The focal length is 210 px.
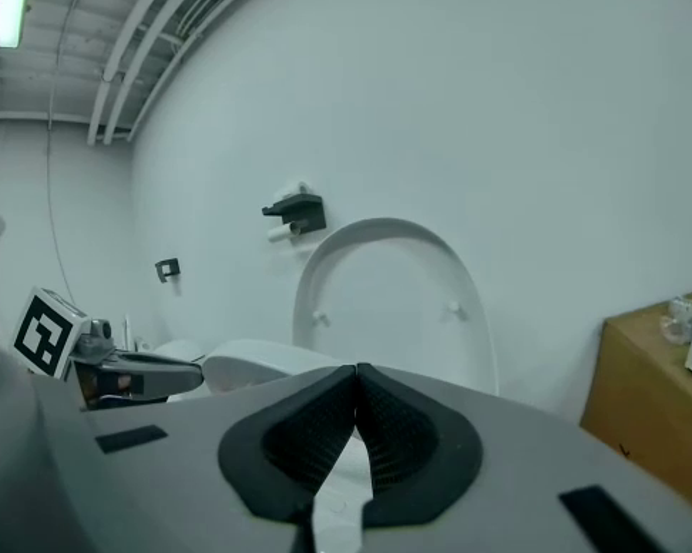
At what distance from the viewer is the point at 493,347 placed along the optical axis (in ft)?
0.859

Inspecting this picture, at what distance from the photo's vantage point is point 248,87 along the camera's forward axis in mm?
667

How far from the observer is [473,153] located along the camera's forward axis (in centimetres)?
40.6

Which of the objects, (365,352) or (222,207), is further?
(222,207)

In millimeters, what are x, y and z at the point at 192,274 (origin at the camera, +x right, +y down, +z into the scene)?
(-861, -1, 1079)

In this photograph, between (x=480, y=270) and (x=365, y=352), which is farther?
(x=480, y=270)

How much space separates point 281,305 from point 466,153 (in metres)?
0.752

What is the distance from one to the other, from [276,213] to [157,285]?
1530 mm

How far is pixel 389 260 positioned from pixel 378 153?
327 millimetres

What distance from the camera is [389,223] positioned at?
34.7 centimetres

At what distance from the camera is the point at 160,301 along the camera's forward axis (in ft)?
4.690

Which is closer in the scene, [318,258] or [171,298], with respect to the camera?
[318,258]

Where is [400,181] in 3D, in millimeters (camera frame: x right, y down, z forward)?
(138, -239, 502)

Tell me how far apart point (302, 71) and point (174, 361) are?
33.99 inches

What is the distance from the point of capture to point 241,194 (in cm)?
77.8

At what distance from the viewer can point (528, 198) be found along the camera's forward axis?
0.372 m

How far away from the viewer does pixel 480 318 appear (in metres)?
0.280

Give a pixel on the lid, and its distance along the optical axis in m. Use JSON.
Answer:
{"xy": [392, 295], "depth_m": 0.371}
